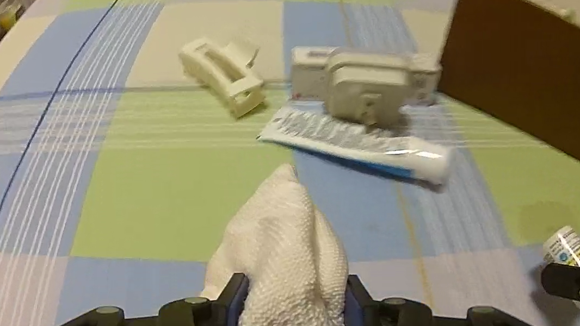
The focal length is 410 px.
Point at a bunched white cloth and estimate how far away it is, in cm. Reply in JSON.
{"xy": [288, 251], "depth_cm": 12.7}
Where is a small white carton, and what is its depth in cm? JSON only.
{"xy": [308, 72], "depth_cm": 32.1}
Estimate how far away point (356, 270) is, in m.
0.236
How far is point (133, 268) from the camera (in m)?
0.225
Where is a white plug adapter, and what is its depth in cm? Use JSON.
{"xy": [365, 89], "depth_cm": 28.5}
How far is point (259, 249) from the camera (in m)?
0.133
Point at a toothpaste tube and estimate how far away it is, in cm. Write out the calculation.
Pixel: (356, 145)
Edge pixels: (269, 121), (449, 167)
Span in pixels = √((449 - 269)² + (167 - 121)²) = 186 px
Physical span ≈ 14.0 cm
Distance from the camera = focal length × physical span / span in pixels = 410 × 14.0 / 186 = 30.9 cm
